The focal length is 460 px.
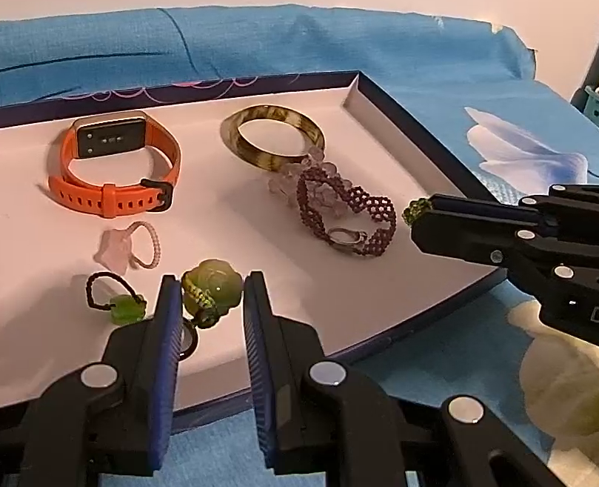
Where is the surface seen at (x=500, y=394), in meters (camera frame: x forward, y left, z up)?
(0.206, -0.104, -0.078)

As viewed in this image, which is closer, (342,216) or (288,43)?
(342,216)

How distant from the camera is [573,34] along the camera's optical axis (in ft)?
2.27

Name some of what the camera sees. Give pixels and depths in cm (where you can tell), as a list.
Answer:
- pale green carved jade pendant (213, 285): 12.5 cm
- maroon beaded bracelet (346, 206)
- olive mottled bangle (272, 137)
- orange rubber fitness band (117, 169)

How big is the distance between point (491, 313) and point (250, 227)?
0.472 feet

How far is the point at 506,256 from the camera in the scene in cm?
16.1

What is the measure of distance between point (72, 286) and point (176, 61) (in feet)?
0.67

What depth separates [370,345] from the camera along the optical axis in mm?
179

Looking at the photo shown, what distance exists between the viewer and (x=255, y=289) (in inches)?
4.53

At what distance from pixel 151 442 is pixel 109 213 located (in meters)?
0.16

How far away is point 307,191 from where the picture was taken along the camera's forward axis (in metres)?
0.25

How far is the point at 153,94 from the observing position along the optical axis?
251 millimetres

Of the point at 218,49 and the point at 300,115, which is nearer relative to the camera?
the point at 300,115

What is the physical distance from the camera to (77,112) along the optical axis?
229 millimetres

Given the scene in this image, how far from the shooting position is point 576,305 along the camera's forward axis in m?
0.13

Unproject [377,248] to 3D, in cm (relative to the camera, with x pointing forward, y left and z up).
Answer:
(24.6, -4.2, -0.3)

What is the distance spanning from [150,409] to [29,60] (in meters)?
0.28

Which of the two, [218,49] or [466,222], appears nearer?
[466,222]
